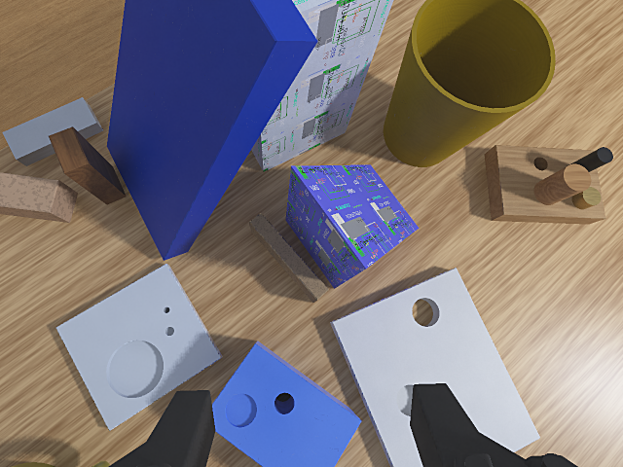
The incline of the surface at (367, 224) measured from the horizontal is 51 degrees.
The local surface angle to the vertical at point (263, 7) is 63 degrees.
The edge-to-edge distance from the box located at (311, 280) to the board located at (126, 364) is 67 millimetres.
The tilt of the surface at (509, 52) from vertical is 7 degrees.
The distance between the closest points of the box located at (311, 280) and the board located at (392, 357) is 19 millimetres.
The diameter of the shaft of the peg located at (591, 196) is 16 millimetres.
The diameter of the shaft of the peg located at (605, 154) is 13 millimetres.
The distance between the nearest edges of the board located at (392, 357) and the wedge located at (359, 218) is 22 millimetres.
